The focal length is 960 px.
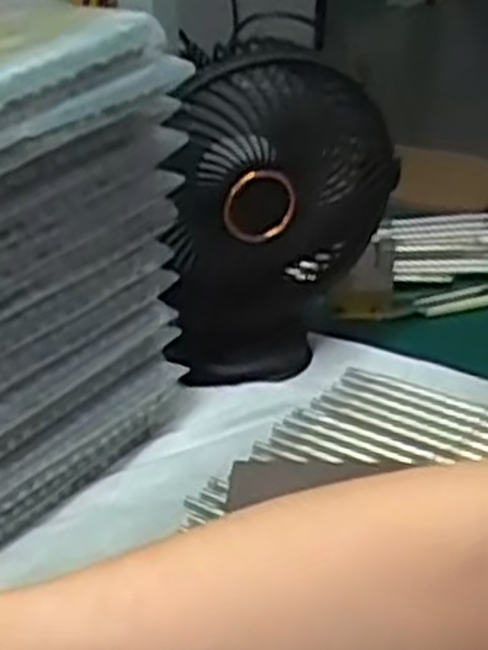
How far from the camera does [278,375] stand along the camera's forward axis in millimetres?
603

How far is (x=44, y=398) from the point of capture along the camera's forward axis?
0.47 meters

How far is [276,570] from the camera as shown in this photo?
0.32m

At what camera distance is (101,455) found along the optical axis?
53.0cm

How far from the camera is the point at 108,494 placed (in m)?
0.51

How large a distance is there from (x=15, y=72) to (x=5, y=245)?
0.07 metres

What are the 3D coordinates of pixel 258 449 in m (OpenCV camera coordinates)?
(0.008, 0.069, 0.537)

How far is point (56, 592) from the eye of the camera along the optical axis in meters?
0.33

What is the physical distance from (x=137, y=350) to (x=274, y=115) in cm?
14.1

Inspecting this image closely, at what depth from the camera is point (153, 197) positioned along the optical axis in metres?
0.49

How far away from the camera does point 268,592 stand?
31.9cm

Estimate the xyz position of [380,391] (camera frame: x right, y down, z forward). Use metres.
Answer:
(0.079, 0.040, 0.576)

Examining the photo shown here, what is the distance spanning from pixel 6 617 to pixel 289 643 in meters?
0.10

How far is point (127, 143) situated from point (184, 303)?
0.12 metres

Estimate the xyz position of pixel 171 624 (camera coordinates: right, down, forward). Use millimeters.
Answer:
(-25, 103, 322)

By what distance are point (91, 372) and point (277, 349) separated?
152 mm

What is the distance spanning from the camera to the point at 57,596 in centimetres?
33.1
